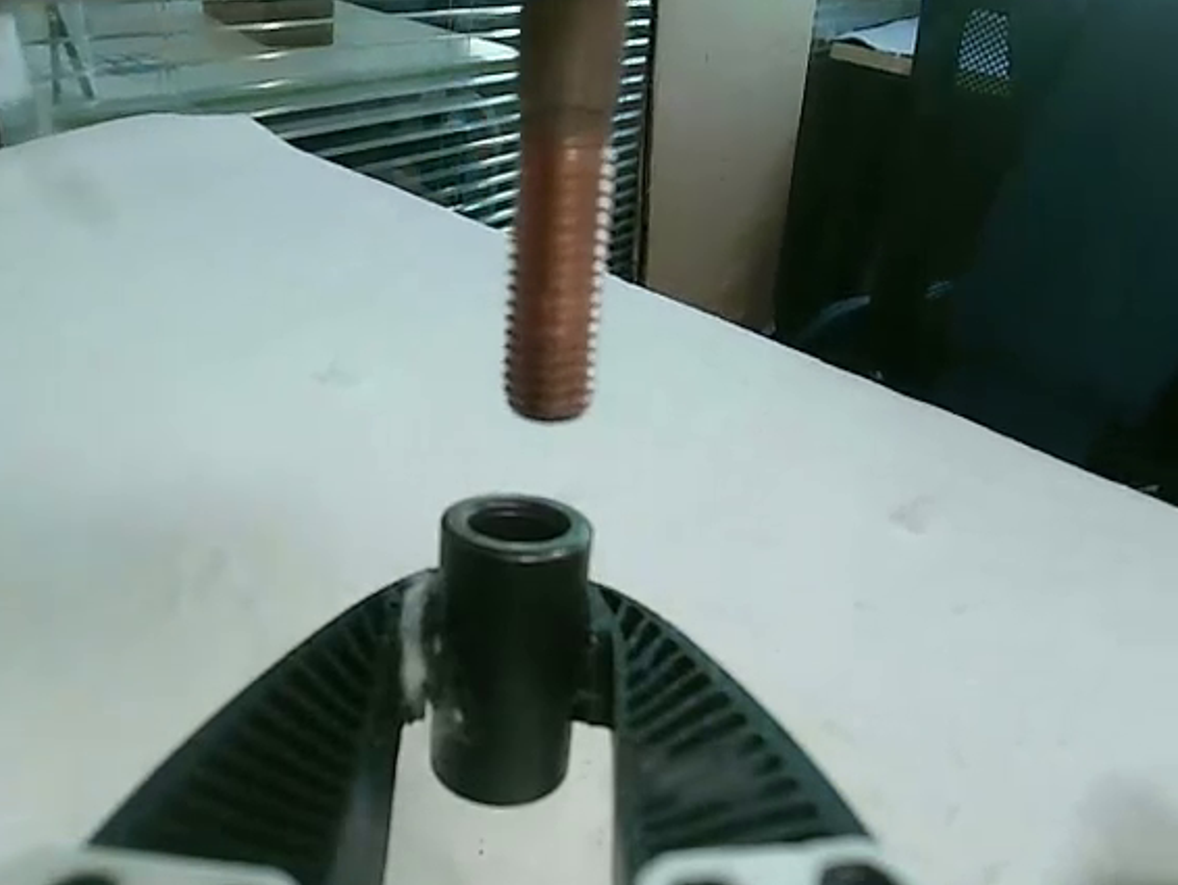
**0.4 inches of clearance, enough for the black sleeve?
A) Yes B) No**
B)

